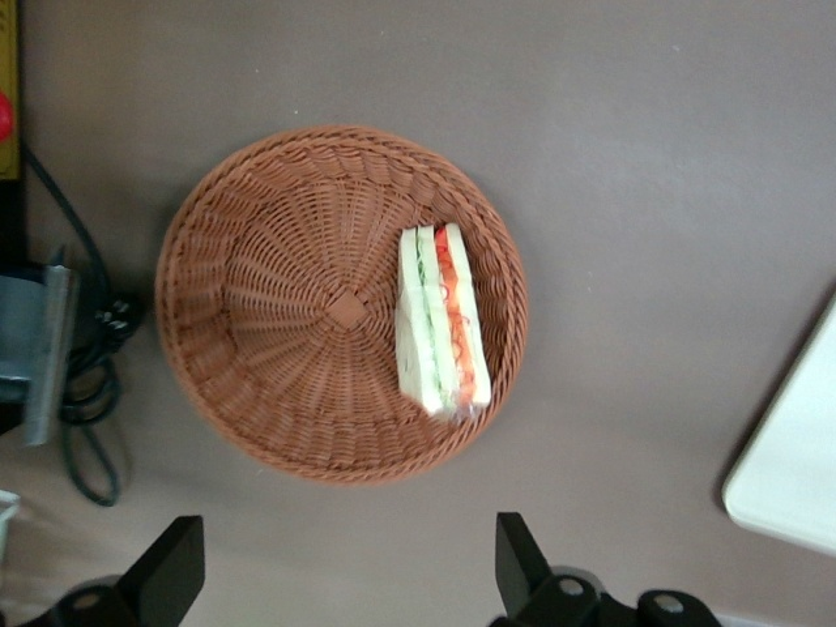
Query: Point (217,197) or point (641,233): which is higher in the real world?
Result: point (217,197)
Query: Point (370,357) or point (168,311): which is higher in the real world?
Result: point (168,311)
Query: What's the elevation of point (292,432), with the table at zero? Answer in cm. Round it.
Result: 3 cm
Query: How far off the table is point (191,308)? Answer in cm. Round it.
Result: 4 cm
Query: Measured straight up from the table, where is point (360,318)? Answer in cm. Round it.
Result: 2 cm
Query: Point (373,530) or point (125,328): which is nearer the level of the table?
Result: point (373,530)
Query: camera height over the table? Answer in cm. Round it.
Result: 43 cm
